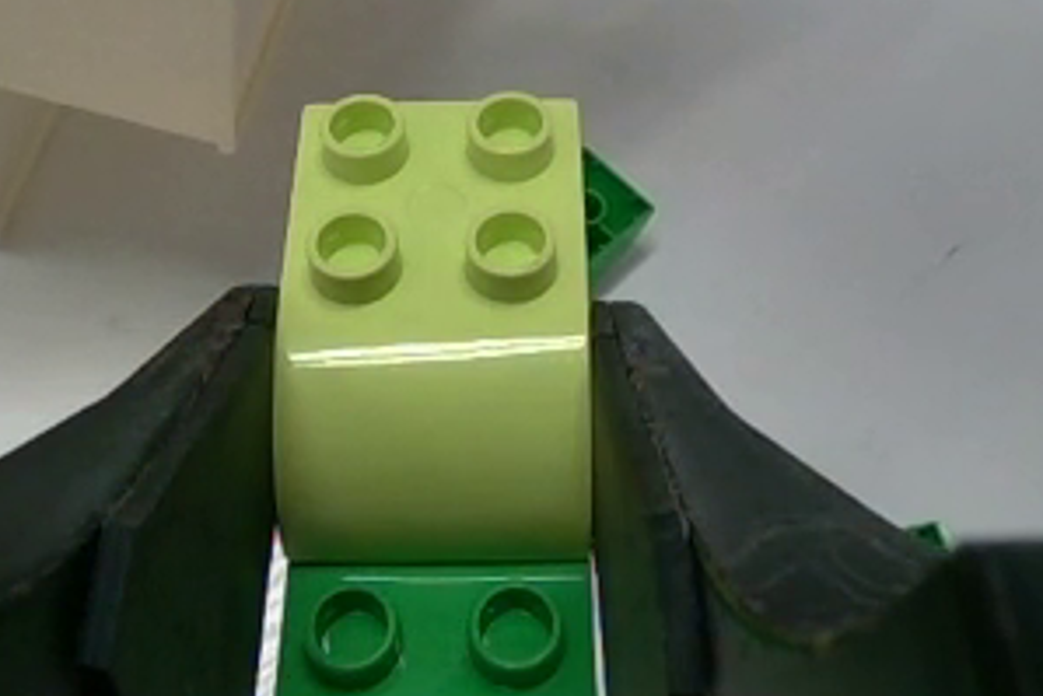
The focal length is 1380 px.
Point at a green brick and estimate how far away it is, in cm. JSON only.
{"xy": [621, 211], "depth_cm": 43.0}
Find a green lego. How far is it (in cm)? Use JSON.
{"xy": [400, 659], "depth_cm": 13.3}
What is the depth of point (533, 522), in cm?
13.5
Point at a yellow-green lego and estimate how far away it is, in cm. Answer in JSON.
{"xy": [432, 351], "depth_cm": 13.5}
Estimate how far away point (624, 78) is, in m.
0.48
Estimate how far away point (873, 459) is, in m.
0.42
